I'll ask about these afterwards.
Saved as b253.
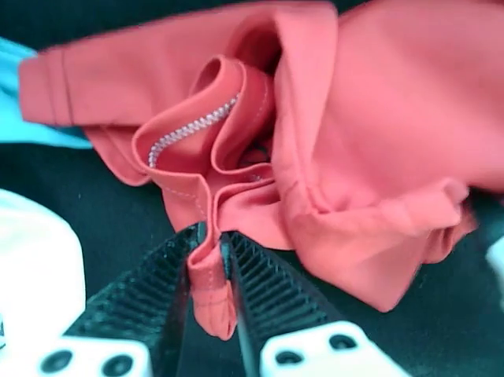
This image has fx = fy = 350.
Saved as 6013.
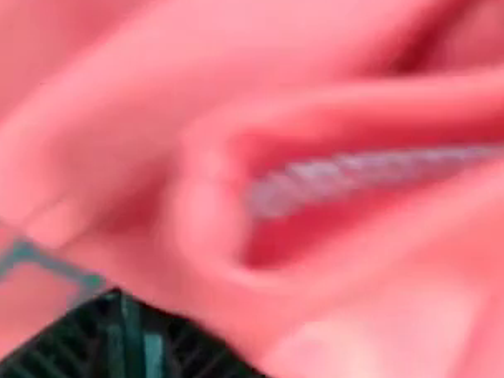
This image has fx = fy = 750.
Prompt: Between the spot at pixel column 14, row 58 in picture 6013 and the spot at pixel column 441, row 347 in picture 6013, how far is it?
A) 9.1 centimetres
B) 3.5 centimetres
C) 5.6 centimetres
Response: A

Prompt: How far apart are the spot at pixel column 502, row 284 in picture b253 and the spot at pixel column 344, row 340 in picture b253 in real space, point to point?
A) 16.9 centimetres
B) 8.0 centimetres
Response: A

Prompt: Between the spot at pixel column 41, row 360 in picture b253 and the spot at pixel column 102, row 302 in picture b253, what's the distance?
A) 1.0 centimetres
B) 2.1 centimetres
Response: B

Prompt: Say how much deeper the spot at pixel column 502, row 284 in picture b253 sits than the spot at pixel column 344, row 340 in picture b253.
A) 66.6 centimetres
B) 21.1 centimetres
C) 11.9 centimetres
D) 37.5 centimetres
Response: C

